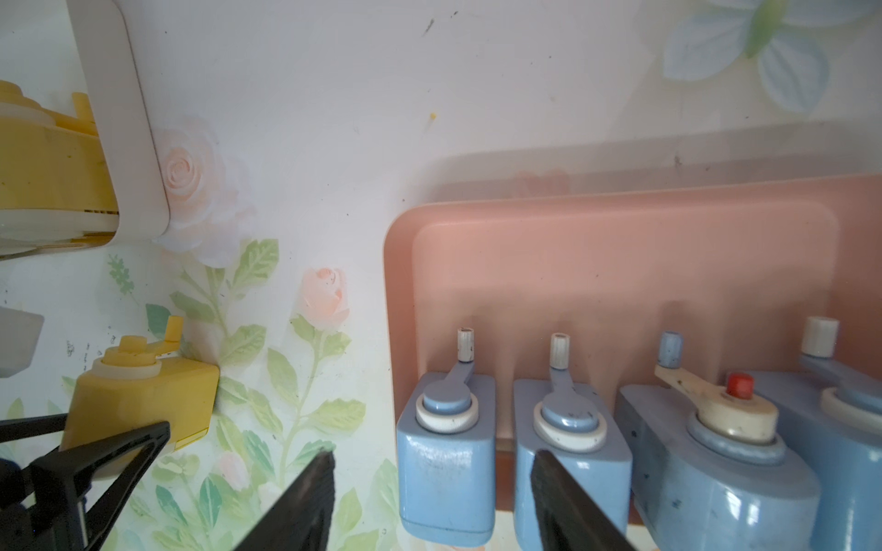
<question>How far laterally do the gripper fingers have to travel to be aligned with the pink tray at column 621, row 262?</question>
<answer>right by 12.0 cm</answer>
<question>how far forward must the claw go to be level with the pink tray at column 621, row 262</question>
<answer>about 12.3 cm</answer>
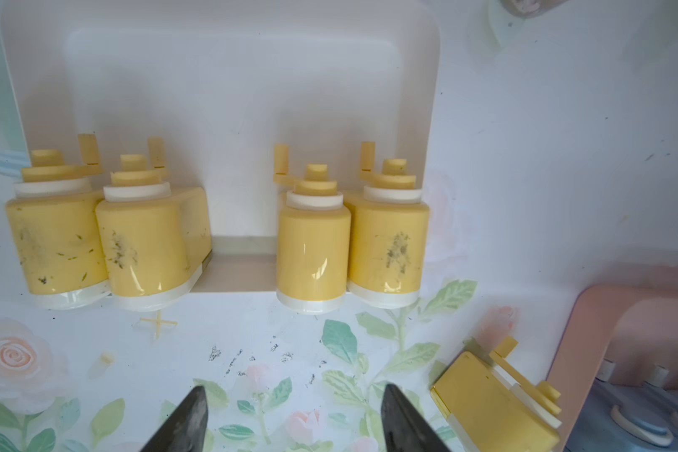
<question>How far laterally do the gripper fingers have to travel to be aligned with the white storage box at column 253, row 110?</question>
<answer>left by 3.5 cm</answer>
<question>how far forward must the claw go to be level with the white storage box at column 253, row 110</question>
<answer>about 18.0 cm</answer>
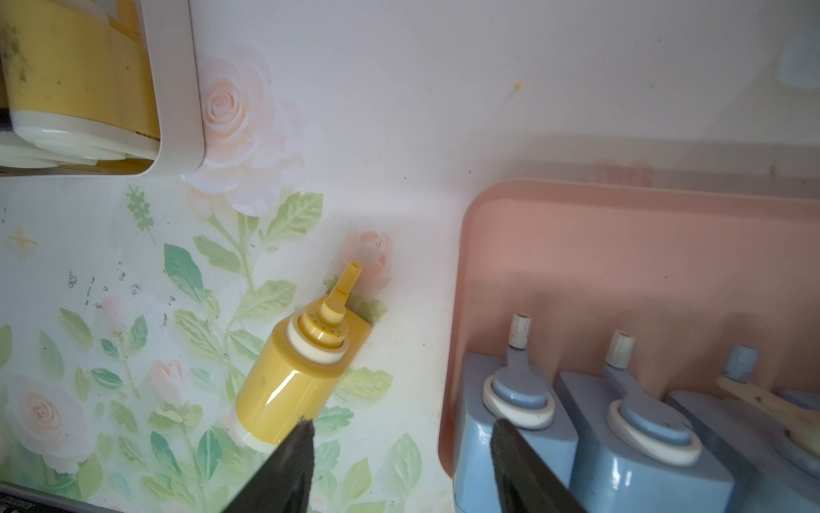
<question>How far laterally do the gripper fingers have to travel to be aligned with the loose yellow sharpener at column 289, row 385?</question>
<answer>left by 5.9 cm</answer>
<question>how far forward must the claw go to be level with the loose yellow sharpener at column 289, row 385</question>
<answer>about 4.4 cm</answer>
